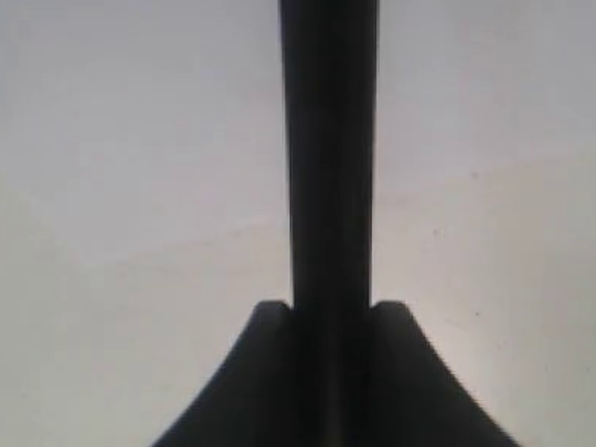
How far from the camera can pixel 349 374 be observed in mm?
107

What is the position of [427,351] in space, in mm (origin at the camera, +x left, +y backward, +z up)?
(-17, -100, -17)

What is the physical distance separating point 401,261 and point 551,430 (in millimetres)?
82

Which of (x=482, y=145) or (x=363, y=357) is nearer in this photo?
(x=363, y=357)

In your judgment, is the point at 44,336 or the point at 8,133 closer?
the point at 8,133

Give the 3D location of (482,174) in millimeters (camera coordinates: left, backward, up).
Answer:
(-39, -157, 10)

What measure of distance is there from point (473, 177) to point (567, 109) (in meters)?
0.02

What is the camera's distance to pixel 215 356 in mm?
212

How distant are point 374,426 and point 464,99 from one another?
6.7 centimetres

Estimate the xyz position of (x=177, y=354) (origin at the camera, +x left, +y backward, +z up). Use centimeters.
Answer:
(3.3, -21.3, -3.6)

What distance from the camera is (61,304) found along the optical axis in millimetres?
201

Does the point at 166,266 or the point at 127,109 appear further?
the point at 166,266

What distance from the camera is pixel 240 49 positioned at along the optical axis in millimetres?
140

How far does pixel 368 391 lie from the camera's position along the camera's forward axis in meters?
0.11

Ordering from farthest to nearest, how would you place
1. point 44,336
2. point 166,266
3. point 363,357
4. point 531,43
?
point 44,336, point 166,266, point 531,43, point 363,357

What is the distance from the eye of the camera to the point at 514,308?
186mm

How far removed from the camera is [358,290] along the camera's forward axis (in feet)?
0.33

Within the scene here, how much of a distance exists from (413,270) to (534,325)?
1.41 inches

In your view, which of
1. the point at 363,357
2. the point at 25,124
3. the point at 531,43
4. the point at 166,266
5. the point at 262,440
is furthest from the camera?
the point at 166,266

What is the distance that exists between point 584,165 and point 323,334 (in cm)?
7.9

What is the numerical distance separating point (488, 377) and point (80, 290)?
0.11 m

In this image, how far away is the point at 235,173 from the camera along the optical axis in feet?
0.53

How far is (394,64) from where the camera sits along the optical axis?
0.458 feet
